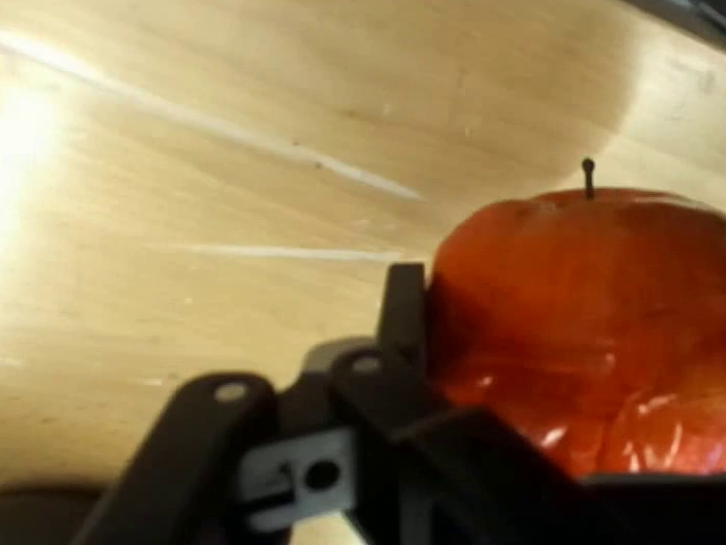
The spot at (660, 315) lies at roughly 12.5 cm from the camera.
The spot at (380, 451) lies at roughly 10.0 cm from the camera.
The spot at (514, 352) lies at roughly 13.1 cm from the camera.
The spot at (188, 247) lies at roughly 23.6 cm from the camera.
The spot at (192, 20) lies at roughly 18.7 cm from the camera.
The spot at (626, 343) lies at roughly 12.4 cm from the camera.
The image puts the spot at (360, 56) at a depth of 18.9 cm.
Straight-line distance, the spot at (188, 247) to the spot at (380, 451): 14.9 cm.
